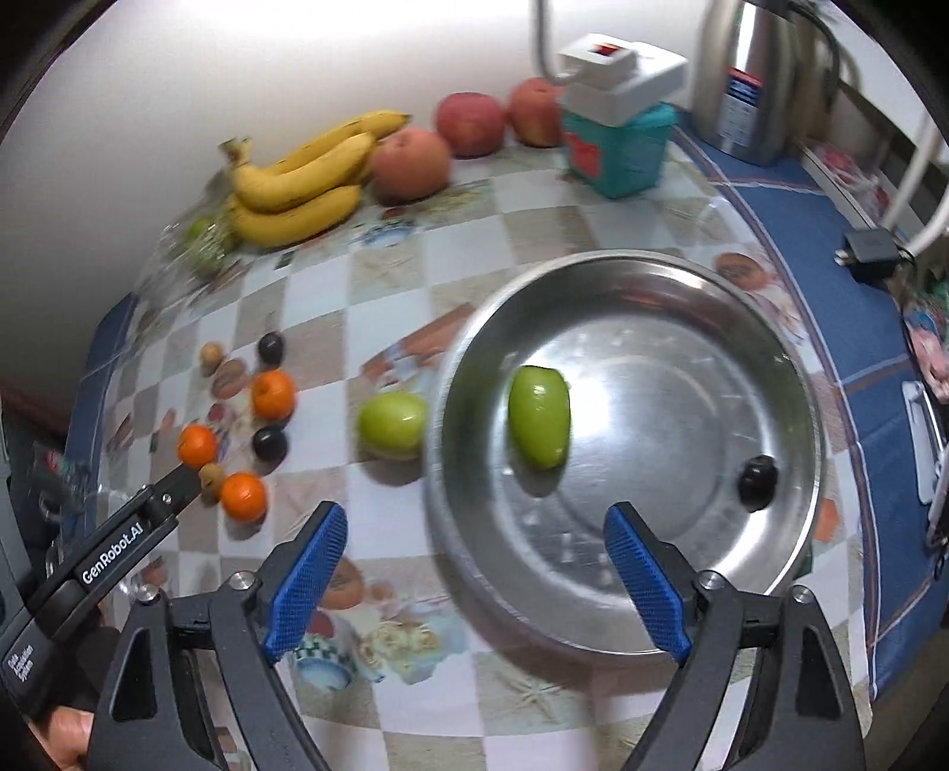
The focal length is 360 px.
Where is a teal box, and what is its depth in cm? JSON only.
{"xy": [621, 162], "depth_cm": 22.0}
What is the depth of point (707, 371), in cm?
19.9
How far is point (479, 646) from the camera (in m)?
0.175
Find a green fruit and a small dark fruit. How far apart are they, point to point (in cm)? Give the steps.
Green fruit: at (538, 400), depth ≈ 18.5 cm
Small dark fruit: at (759, 475), depth ≈ 15.7 cm
Difference across the image ≈ 13.6 cm
Depth difference = 18.5 - 15.7 = 2.8 cm
Distance = √(difference across the image² + depth difference²) = √(13.6² + 2.8²) = 13.9 cm
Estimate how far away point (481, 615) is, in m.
0.181
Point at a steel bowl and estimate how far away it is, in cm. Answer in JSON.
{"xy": [683, 384], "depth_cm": 20.1}
